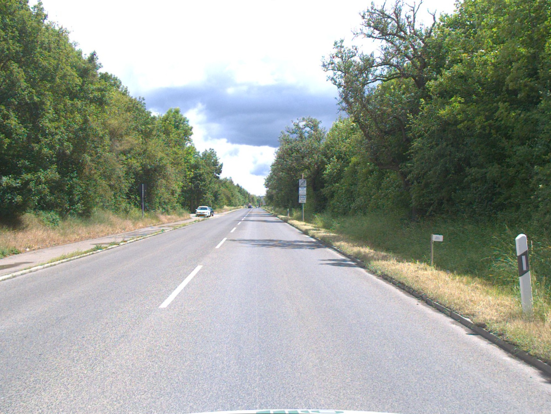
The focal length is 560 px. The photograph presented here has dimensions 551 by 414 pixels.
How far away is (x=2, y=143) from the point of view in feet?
64.2

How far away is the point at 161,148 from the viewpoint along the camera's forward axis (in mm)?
51312

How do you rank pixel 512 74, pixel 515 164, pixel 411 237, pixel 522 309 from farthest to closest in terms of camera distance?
pixel 411 237 → pixel 515 164 → pixel 512 74 → pixel 522 309

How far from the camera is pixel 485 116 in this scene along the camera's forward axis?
1671 centimetres

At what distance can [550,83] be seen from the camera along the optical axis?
46.0ft

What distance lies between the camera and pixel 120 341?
20.6 ft

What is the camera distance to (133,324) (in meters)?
7.17

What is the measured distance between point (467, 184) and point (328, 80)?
8.45m

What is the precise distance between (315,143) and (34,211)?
30.7 meters

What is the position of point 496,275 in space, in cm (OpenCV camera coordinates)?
(495, 145, 1253)

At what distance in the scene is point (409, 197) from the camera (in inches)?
1011

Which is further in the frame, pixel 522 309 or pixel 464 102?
pixel 464 102

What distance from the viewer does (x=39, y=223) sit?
2372 cm

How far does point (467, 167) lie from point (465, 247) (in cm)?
568

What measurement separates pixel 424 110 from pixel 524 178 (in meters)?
7.46

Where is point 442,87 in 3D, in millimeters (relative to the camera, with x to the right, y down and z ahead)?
(5694, -3887, 19023)

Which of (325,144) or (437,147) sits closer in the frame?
(437,147)

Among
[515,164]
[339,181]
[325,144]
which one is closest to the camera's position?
[515,164]

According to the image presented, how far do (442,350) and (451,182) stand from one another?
48.6ft

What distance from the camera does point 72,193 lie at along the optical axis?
1162 inches

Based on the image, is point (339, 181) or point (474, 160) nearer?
point (474, 160)

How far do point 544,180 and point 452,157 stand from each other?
5.92 m

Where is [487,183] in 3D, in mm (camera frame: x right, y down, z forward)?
(6773, -721, 17839)
